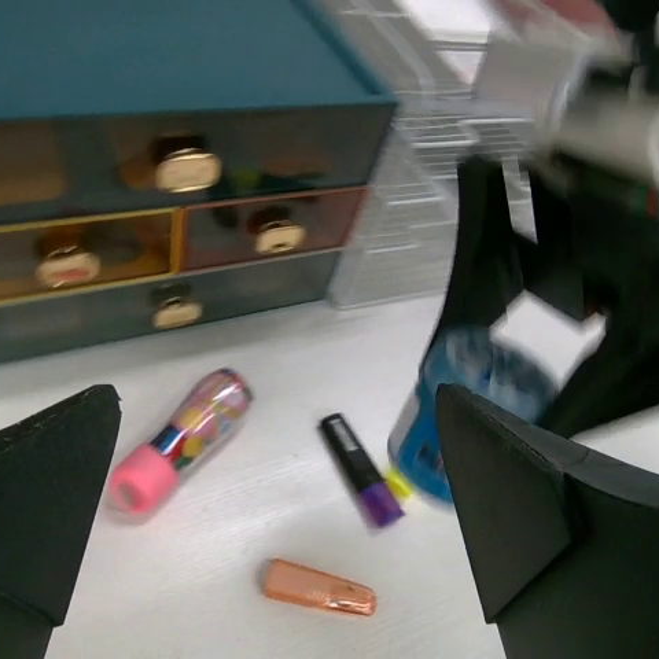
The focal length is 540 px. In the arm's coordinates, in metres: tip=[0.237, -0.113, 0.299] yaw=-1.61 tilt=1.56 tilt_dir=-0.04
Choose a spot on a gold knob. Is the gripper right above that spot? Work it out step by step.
Gold knob: at (177, 312)
Where the gripper would land: (201, 617)
Gap right in the picture ≈ -0.047 m
Gap up in the picture ≈ 0.231 m
Picture right, in the arm's axes = (cos(yaw), sin(yaw)) = (cos(-1.61), sin(-1.61)) = (-0.039, -0.999)
Picture up, in the arm's axes = (-sin(yaw), cos(yaw)) = (0.999, -0.039)
Move = gap right × picture right + gap up × picture up = -0.047 × (-0.039, -0.999) + 0.231 × (0.999, -0.039) = (0.233, 0.038) m
Goal = tip + move = (0.237, -0.113) + (0.233, 0.038) = (0.470, -0.075) m
Length of the move = √(0.233² + 0.038²) = 0.236 m
Lined up (within 0.02 m)? 0.236 ≥ 0.02, so no
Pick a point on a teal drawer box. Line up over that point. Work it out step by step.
Teal drawer box: at (25, 330)
Where the gripper would land: (201, 617)
Gap right in the picture ≈ -0.165 m
Gap up in the picture ≈ 0.195 m
Picture right, in the arm's axes = (cos(yaw), sin(yaw)) = (cos(-1.61), sin(-1.61)) = (-0.039, -0.999)
Picture up, in the arm's axes = (-sin(yaw), cos(yaw)) = (0.999, -0.039)
Move = gap right × picture right + gap up × picture up = -0.165 × (-0.039, -0.999) + 0.195 × (0.999, -0.039) = (0.201, 0.157) m
Goal = tip + move = (0.237, -0.113) + (0.201, 0.157) = (0.438, 0.044) m
Length of the move = √(0.201² + 0.157²) = 0.255 m
Already lined up (within 0.02 m)? 0.255 ≥ 0.02, so no
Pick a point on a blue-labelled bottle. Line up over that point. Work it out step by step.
Blue-labelled bottle: at (468, 357)
Where the gripper would land: (201, 617)
Gap right in the picture ≈ 0.108 m
Gap up in the picture ≈ 0.075 m
Picture right, in the arm's axes = (cos(yaw), sin(yaw)) = (cos(-1.61), sin(-1.61)) = (-0.039, -0.999)
Picture up, in the arm's axes = (-sin(yaw), cos(yaw)) = (0.999, -0.039)
Move = gap right × picture right + gap up × picture up = 0.108 × (-0.039, -0.999) + 0.075 × (0.999, -0.039) = (0.071, -0.111) m
Goal = tip + move = (0.237, -0.113) + (0.071, -0.111) = (0.308, -0.224) m
Length of the move = √(0.071² + (-0.111)²) = 0.132 m
Already lined up (within 0.02 m)? 0.132 ≥ 0.02, so no
